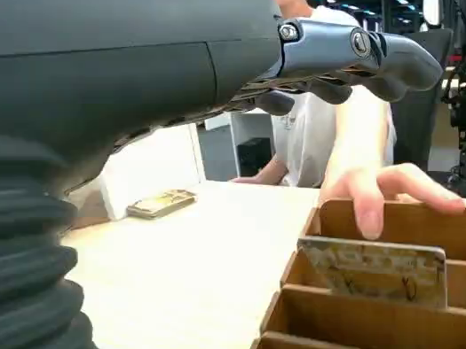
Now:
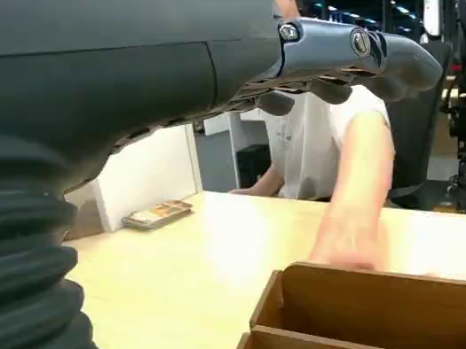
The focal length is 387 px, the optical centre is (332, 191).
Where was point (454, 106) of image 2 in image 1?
[454, 96]
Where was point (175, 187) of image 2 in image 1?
[179, 177]
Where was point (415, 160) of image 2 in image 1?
[416, 152]
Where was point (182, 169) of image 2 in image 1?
[185, 158]
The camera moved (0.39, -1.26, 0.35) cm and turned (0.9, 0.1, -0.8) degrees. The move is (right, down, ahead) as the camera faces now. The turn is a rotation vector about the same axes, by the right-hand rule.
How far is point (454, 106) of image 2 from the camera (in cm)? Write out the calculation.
In image 1: (454, 96)
Lens distortion: small
Without the rotation = (454, 96) rotated by (-0.9, -0.1, 0.8) degrees = (454, 104)
Shift in y = 104 − 106 = -2 px, too small to triangulate
Depth by eye ≈ 206.6 cm
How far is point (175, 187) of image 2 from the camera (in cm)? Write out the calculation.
In image 1: (179, 177)
Lens distortion: small
Without the rotation = (179, 177) rotated by (-0.9, -0.1, 0.8) degrees = (178, 181)
Shift in y = 181 − 187 = -6 px, too small to triangulate
Depth by eye ≈ 67.9 cm
